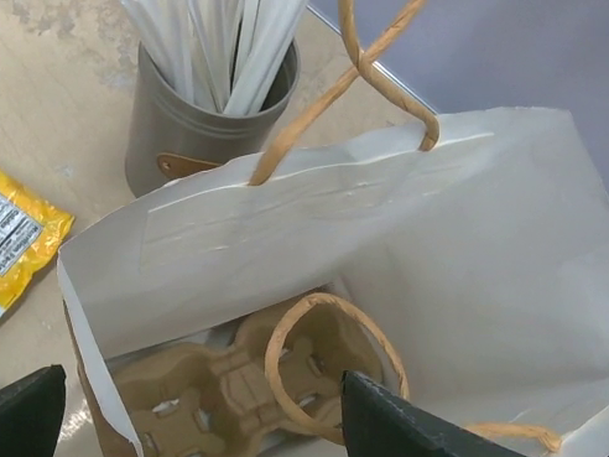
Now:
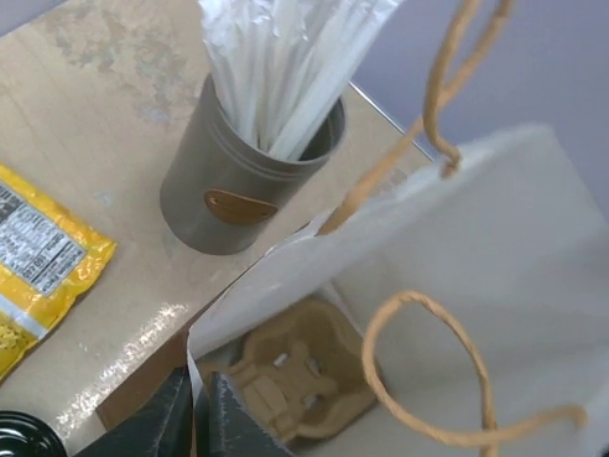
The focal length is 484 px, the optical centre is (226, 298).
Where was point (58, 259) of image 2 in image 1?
[13, 236]
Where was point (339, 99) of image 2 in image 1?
[292, 43]
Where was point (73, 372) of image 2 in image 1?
[36, 350]
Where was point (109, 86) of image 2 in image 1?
[70, 52]
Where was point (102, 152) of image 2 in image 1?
[63, 123]
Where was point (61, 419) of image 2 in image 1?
hidden
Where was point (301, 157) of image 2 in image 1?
[259, 113]
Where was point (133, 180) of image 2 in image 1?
[96, 150]
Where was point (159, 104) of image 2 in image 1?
[123, 68]
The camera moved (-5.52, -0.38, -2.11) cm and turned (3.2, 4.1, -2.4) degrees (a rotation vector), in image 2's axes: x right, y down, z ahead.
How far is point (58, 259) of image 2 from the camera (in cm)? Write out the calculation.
Same point in image 1: (13, 236)
Lens distortion: small
Corrected for the turn = (13, 236) rotated by (-3.2, -4.1, 2.4) degrees = (-26, 252)
Shift in x = -26 − 58 = -84 px
Pixels from centre = -26 − 226 = -252 px
Depth = (focal length × move right − pixels from centre × move ahead) ÷ shift = (484 × (-5.52) − (-252) × (-2.11)) ÷ (-84) = (-2671.68 − 531.72) ÷ (-84) = -3203.4 ÷ (-84) = 38.1 cm
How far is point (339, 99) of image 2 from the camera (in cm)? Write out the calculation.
Same point in image 1: (292, 43)
Lens distortion: small
Corrected for the turn = (292, 43) rotated by (-3.2, -4.1, 2.4) degrees = (265, 81)
Shift in x = 265 − 339 = -74 px
Pixels from centre = 265 − 226 = 39 px
Depth = (focal length × move right − pixels from centre × move ahead) ÷ shift = (484 × (-5.52) − 39 × (-2.11)) ÷ (-74) = (-2671.68 − (-82.29)) ÷ (-74) = -2589.39 ÷ (-74) = 35.0 cm
